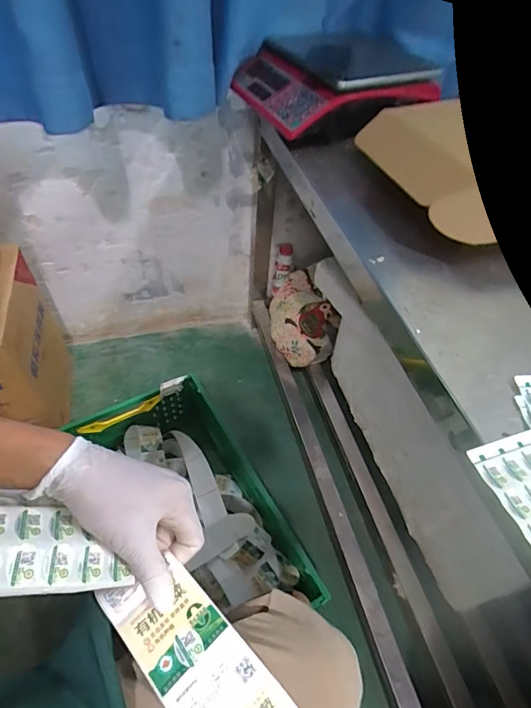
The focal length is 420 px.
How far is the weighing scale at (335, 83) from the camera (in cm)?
83.3
